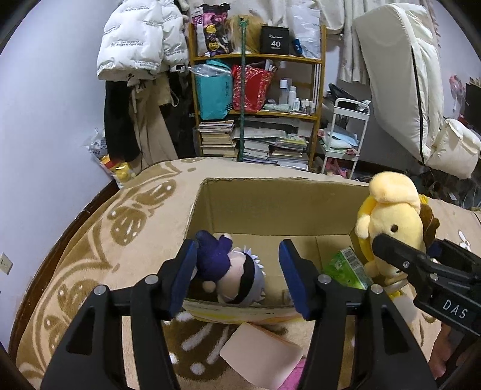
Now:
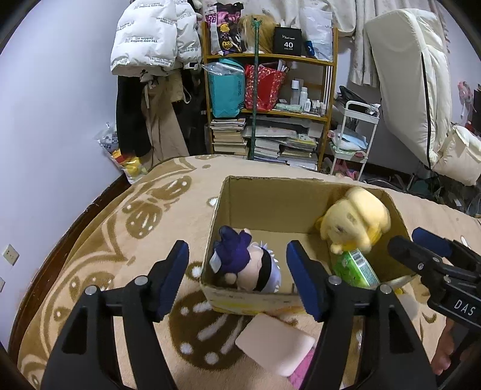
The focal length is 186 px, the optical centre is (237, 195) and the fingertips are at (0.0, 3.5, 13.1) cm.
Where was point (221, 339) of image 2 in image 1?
[206, 349]
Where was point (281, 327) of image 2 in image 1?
[267, 337]
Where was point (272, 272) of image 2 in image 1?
[256, 279]
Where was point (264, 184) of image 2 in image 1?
[244, 185]
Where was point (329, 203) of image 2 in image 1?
[316, 202]
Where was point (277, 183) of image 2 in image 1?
[258, 183]
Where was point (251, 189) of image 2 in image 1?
[230, 191]
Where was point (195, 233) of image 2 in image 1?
[179, 237]
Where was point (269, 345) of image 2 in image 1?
[254, 357]
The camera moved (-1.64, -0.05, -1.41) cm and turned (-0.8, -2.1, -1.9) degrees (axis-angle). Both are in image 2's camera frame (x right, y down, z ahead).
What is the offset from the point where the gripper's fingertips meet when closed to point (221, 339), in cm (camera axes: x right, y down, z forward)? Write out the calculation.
In image 1: (206, 349)
Lens distortion: too large to triangulate
Depth ≈ 18.0 cm
Right of the camera ≈ -2.1 cm
Down from the camera ≈ 18.1 cm
Offset = (right, down, depth) − fingertips = (-2.1, 18.1, 18.0) − (0.0, 3.5, 13.1) = (-2.1, 14.6, 4.9) cm
Between the fingers? no
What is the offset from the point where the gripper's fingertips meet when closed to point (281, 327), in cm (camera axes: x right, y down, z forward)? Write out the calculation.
In image 1: (267, 337)
Lens distortion: too large to triangulate
Depth ≈ 14.5 cm
Right of the camera ≈ 4.3 cm
Down from the camera ≈ 12.9 cm
Offset = (right, down, depth) − fingertips = (4.3, 12.9, 14.5) − (0.0, 3.5, 13.1) = (4.3, 9.4, 1.4) cm
Between the fingers? no
